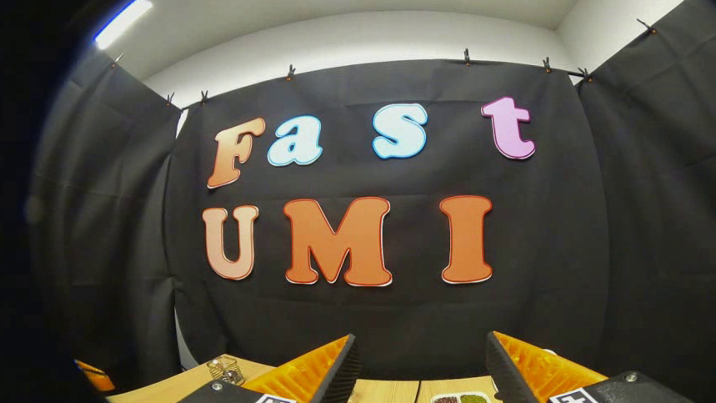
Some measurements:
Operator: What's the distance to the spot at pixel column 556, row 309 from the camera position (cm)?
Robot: It's roughly 60.5 cm from the lens.
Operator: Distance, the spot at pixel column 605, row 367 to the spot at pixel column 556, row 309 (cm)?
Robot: Somewhere around 37.8 cm.
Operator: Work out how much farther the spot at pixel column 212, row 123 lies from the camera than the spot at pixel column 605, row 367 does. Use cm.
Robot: Estimated 66.7 cm.
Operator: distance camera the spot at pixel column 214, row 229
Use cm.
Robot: Depth: 92.1 cm.
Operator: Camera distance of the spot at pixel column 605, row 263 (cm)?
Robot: 58.6 cm, roughly.
